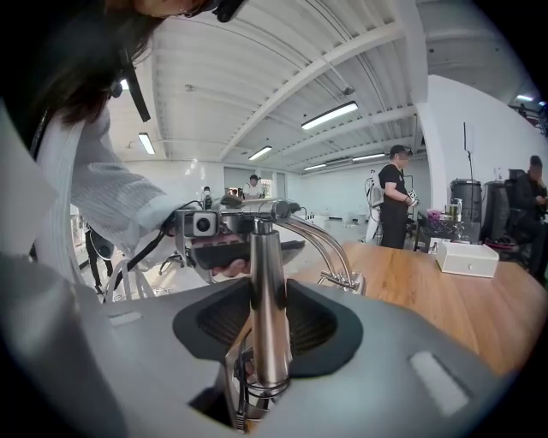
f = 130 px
Looking at the spot at pixel <174, 174> and the spot at pixel <349, 129>, what sits nearer the lens is the spot at pixel <349, 129>.
The camera is separated from the spot at pixel <266, 150> by 3.78 m.
Out of the spot at pixel <268, 142> and the spot at pixel <280, 110>, closest to the camera is the spot at pixel <280, 110>.
